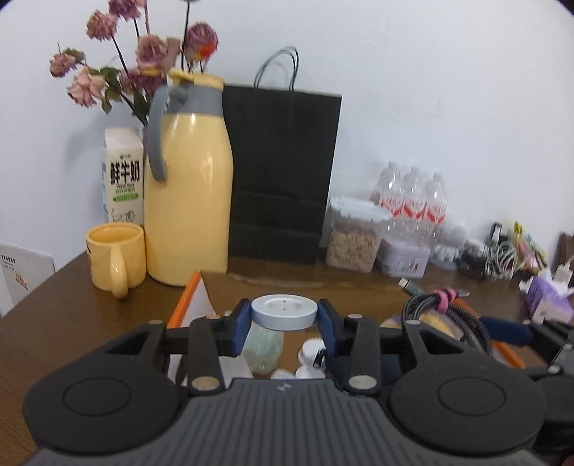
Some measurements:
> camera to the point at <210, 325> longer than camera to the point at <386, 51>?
no
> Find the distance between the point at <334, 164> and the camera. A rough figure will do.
It's about 58 cm away.
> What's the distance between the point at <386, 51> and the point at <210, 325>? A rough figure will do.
Somewhere around 67 cm.
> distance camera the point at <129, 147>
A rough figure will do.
40 cm.
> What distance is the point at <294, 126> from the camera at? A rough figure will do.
45 cm, roughly.
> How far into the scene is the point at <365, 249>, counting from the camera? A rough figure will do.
50 cm, roughly.
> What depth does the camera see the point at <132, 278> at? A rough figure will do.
I'd say 34 cm.
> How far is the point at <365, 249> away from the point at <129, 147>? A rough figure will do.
Somewhere around 48 cm.
